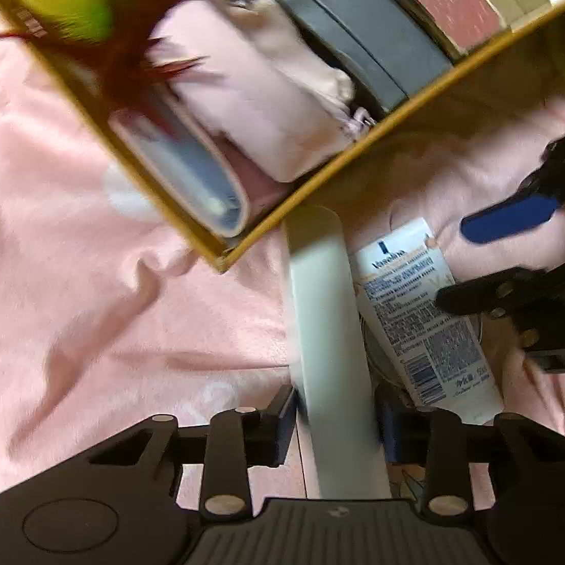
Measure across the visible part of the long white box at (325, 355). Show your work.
Physical size ≈ 2.4 cm
Opposite edges: (299, 360), (364, 349)
Apparent size = √((364 − 299)² + (360 − 349)²) = 66 px
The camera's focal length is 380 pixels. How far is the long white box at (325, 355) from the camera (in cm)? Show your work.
Distance from the camera = focal length × physical size / apparent size = 380 × 2.4 / 66 = 13.8 cm
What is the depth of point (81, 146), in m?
0.134
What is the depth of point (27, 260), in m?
0.115
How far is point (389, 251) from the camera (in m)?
0.170
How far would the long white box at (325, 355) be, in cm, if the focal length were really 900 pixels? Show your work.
Distance from the camera = focal length × physical size / apparent size = 900 × 2.4 / 66 = 32.7 cm
